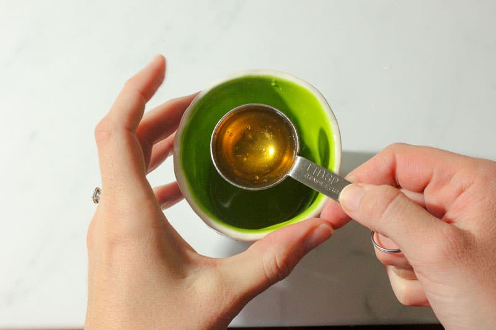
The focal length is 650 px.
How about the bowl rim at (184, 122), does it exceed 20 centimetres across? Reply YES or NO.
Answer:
NO
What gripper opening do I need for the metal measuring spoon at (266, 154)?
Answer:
4 centimetres
